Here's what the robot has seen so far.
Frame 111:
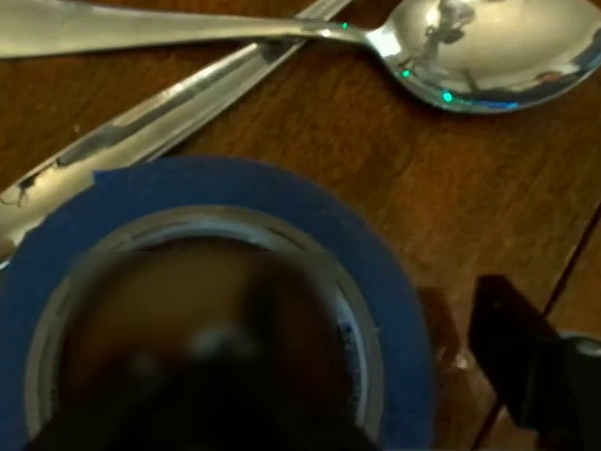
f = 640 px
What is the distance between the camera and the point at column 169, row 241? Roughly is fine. 155 mm
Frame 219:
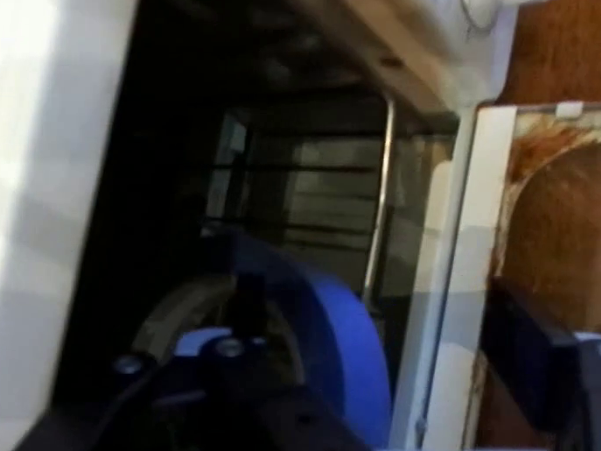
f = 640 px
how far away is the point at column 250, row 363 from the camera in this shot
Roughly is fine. 118 mm
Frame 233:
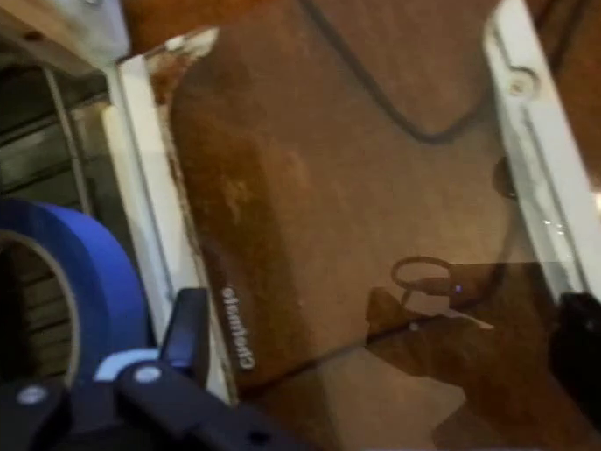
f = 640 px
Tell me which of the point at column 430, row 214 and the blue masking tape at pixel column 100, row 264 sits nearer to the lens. the blue masking tape at pixel column 100, row 264
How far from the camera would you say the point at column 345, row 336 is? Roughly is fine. 298 mm
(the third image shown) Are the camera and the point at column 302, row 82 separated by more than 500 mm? no
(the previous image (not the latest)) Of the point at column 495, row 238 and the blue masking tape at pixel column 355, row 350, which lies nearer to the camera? the blue masking tape at pixel column 355, row 350
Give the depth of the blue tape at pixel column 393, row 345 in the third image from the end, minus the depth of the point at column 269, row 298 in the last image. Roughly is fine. -151 mm
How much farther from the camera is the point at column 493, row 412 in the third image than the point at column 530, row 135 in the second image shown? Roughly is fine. 41 mm
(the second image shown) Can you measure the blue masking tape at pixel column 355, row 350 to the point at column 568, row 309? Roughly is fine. 100 mm
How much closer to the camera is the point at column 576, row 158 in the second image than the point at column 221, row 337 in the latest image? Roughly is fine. 59 mm
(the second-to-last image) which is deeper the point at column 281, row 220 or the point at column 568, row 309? the point at column 281, row 220
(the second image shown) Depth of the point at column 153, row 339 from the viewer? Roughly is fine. 226 mm
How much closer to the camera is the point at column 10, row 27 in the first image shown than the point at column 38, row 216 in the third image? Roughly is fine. 54 mm
